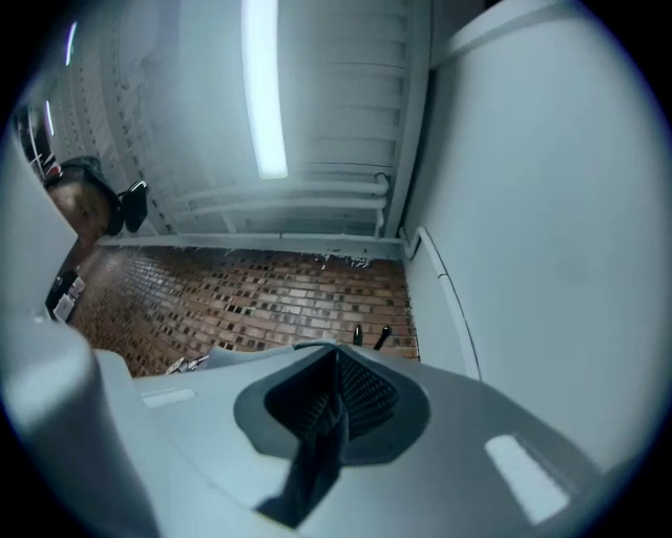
Is pixel x=274, y=213 or pixel x=404, y=292 the nearer one? Answer: Pixel x=404, y=292
Can you tell how far pixel x=332, y=145 is from the camera in centimeters? No need to be exact. Don't use digits. Answer: One hundred three centimetres
what depth is pixel x=445, y=284 at
Answer in centimeters. No need to be exact. Don't use digits. Answer: Fifty-five centimetres
Please compute the straight-line distance between pixel x=332, y=145 and pixel x=309, y=257. Answer in centimeters. No need to be exact. Don't use digits. Answer: Ninety centimetres
